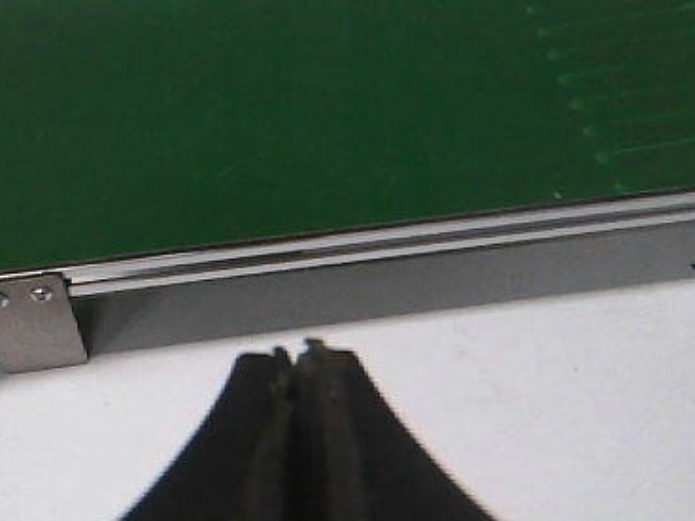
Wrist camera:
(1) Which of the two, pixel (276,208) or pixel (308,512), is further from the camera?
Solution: pixel (276,208)
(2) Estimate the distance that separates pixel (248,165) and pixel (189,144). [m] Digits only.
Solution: 0.026
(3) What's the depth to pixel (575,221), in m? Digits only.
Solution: 0.374
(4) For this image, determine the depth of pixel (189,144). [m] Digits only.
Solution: 0.371
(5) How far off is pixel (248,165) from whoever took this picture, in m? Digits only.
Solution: 0.367
